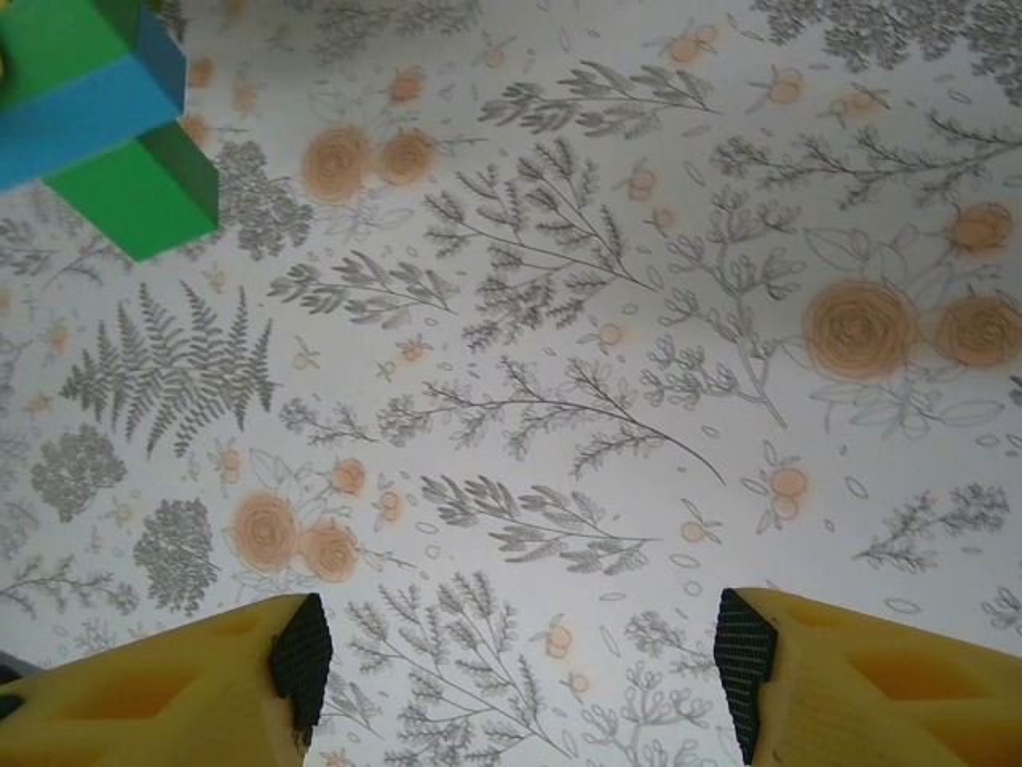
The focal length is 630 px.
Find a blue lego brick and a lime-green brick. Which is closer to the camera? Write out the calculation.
Blue lego brick: at (133, 95), depth ~ 16.2 cm
Lime-green brick: at (147, 192), depth ~ 19.1 cm
Depths: 16.2 < 19.1
Closer to the camera: blue lego brick
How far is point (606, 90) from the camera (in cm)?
28.3
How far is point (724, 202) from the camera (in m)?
0.262
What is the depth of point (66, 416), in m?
0.373
